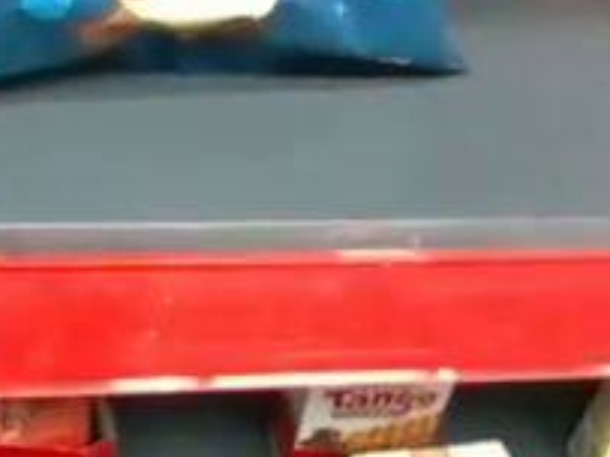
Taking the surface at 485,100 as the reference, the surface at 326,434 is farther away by 0.32 m.
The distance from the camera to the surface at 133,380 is 0.28 m.
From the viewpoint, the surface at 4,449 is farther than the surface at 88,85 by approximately 0.25 m.
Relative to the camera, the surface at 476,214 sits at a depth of 0.30 m.
